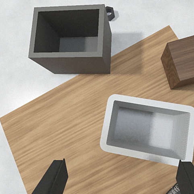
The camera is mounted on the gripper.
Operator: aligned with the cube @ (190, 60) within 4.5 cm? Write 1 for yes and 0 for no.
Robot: 0
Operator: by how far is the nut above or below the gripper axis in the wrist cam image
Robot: Up 9.4 cm.
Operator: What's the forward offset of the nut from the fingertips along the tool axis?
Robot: 23.9 cm.
